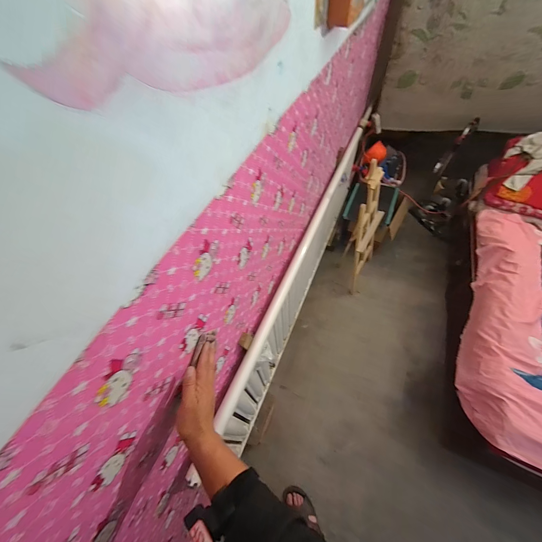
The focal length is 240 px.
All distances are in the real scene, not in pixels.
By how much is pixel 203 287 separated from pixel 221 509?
35.3cm

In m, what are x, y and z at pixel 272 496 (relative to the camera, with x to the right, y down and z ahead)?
(0.002, 0.338, 0.355)

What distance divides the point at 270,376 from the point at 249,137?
3.433 ft

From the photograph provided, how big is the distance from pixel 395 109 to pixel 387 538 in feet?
7.684

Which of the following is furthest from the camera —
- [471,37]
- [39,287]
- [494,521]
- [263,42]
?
[471,37]

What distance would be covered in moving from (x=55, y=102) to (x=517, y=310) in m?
1.511

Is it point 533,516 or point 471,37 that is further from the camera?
point 471,37

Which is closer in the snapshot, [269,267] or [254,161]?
[254,161]

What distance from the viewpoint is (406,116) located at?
168.5 centimetres

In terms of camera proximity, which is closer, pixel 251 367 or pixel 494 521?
pixel 251 367

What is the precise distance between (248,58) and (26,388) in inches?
20.27

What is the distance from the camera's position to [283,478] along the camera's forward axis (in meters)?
1.187

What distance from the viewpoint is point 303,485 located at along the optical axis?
1155 mm

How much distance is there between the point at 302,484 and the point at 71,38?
5.229 feet

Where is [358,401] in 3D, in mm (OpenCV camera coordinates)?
(475, 707, 1277)

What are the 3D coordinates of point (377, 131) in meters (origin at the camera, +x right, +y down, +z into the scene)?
(0.736, -0.963, 1.637)

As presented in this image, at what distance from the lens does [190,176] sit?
1.127 ft

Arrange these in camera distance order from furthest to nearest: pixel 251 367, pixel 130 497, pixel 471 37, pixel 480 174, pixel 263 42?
1. pixel 480 174
2. pixel 471 37
3. pixel 251 367
4. pixel 130 497
5. pixel 263 42

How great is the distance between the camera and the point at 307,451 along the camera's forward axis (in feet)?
4.024

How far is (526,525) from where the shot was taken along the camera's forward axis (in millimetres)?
968

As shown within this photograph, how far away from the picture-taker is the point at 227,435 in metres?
0.989

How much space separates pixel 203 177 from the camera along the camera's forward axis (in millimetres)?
368

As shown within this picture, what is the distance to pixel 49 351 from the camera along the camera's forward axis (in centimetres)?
24.0
